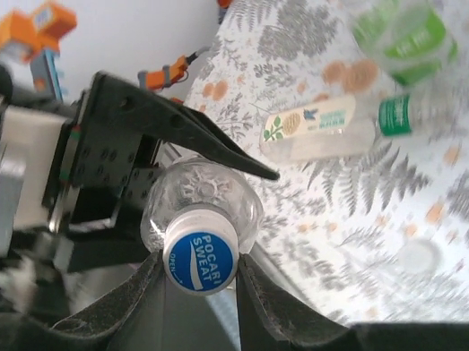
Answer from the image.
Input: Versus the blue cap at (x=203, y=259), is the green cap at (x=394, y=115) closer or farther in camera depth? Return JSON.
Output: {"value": "farther"}
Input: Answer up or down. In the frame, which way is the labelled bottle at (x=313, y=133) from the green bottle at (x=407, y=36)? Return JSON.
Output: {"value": "down"}
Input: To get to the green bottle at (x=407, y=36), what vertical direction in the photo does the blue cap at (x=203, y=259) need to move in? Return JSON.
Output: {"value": "up"}
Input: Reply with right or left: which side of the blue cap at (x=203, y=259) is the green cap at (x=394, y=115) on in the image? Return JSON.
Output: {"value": "right"}
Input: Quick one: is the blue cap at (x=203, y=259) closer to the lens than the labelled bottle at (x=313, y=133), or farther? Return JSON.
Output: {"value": "closer"}
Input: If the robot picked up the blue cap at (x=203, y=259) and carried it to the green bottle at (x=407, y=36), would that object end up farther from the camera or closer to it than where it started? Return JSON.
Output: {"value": "farther"}
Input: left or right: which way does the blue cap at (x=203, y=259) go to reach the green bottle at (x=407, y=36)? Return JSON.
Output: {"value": "right"}
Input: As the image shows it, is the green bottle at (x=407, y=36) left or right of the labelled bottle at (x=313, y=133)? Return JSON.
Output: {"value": "right"}
